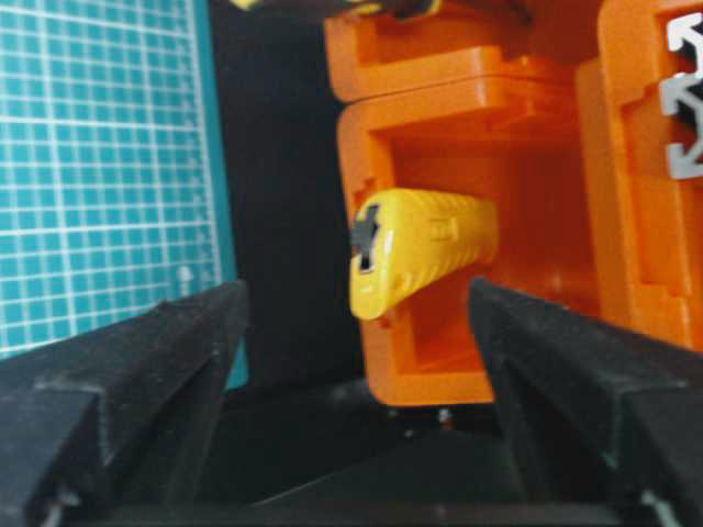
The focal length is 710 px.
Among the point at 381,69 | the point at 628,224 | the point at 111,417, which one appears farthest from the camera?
the point at 381,69

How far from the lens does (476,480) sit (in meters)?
0.36

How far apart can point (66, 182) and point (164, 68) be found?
76 mm

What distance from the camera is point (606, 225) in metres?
0.19

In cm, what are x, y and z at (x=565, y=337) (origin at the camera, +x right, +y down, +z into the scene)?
(3.4, 1.0, 11.3)

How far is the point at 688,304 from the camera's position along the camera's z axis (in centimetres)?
16.6

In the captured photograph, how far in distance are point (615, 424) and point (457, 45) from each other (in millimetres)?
260

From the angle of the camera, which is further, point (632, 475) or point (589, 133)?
point (589, 133)

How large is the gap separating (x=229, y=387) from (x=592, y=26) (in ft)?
0.83

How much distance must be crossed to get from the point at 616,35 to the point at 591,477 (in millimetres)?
107

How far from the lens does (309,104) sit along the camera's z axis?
404 millimetres

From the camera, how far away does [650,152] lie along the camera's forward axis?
6.62 inches

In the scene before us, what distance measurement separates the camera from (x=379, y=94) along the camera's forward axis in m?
0.23

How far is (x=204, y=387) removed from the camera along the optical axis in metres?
0.13

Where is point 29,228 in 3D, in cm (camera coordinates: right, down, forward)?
(-13.4, -1.9, 30.2)

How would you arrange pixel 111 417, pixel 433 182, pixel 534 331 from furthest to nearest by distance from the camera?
1. pixel 433 182
2. pixel 534 331
3. pixel 111 417

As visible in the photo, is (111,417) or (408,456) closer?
(111,417)

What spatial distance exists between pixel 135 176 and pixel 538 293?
20.3cm

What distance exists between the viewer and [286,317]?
1.272 feet

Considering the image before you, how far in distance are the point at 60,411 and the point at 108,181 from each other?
0.27 m

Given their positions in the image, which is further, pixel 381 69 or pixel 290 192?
pixel 290 192

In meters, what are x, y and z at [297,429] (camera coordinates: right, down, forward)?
(-0.027, 0.085, 0.388)

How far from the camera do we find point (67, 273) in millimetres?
312
